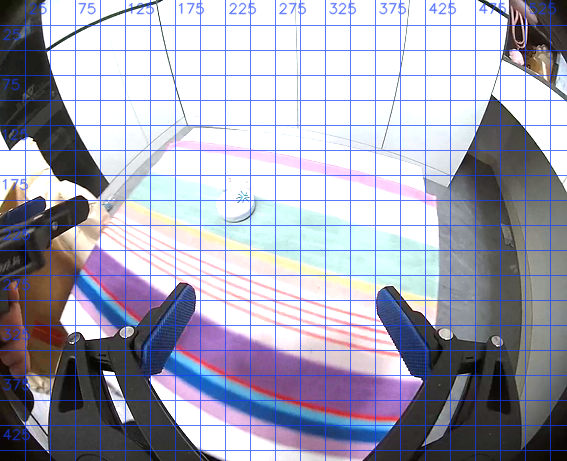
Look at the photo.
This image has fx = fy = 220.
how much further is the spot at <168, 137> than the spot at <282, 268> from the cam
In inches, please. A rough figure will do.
My estimate is 41 inches.

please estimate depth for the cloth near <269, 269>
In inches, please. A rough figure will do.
I'd say 10 inches.

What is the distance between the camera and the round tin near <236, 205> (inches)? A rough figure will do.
It's 12 inches away.

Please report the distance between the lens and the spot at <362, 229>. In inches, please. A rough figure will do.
It's about 12 inches away.

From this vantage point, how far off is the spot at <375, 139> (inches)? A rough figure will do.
The spot at <375, 139> sits about 38 inches away.

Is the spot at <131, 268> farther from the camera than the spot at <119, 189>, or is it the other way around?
The spot at <119, 189> is farther.

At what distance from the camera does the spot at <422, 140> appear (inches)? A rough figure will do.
That's 33 inches.

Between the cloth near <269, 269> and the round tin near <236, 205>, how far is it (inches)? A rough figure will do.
About 4 inches.

